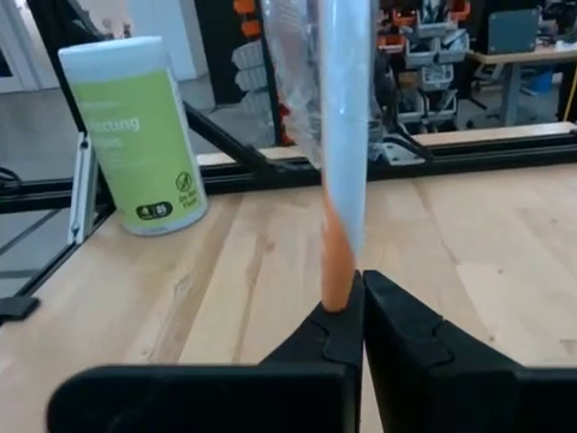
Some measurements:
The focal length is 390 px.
The extra depth of the point at (467, 107) over the pale shaft at (339, 120) is 3.29 m.
The segment joining the point at (559, 28) and the pale shaft at (339, 120) has a length of 2.75 m.
The point at (388, 295) is at a depth of 0.08 m.
Looking through the camera, the point at (219, 59) is about 3.82 m away.
The camera depth at the point at (432, 343) is 0.06 m.
